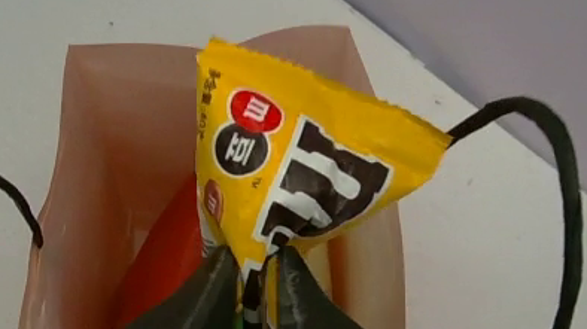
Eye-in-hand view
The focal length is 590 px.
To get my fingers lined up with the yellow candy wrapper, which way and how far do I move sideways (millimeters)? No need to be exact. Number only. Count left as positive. -12
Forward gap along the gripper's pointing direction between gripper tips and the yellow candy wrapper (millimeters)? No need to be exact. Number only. 11
